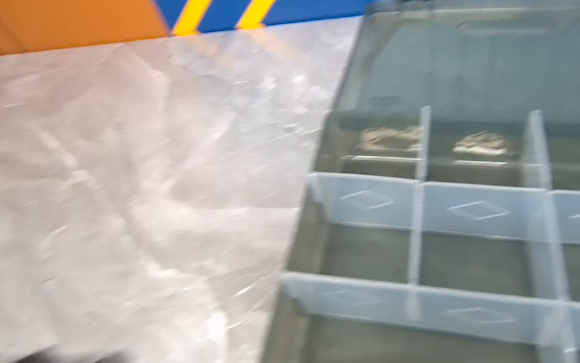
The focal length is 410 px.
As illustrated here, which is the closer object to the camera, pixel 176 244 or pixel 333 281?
pixel 333 281

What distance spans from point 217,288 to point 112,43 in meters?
0.379

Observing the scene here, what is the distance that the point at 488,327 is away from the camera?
0.707ft

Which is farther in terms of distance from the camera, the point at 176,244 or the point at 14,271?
the point at 14,271

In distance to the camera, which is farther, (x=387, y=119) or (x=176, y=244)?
(x=176, y=244)

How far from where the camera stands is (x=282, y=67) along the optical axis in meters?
0.436

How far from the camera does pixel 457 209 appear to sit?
243mm

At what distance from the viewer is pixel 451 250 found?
26.4 centimetres

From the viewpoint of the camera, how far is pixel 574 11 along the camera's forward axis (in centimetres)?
35.7

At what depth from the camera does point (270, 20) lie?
1.597ft

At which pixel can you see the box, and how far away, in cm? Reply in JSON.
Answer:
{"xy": [573, 215], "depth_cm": 21.9}

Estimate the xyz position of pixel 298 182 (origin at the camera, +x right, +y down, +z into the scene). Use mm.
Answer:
(10, 0, 338)

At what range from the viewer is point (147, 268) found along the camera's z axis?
1.084 ft

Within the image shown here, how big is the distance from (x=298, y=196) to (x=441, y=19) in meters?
0.241

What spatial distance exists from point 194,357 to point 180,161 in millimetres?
170

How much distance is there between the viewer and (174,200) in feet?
1.189

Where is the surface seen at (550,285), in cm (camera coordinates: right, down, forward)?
(13.9, 5.2, 19.9)

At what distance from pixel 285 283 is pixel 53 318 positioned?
0.635 feet
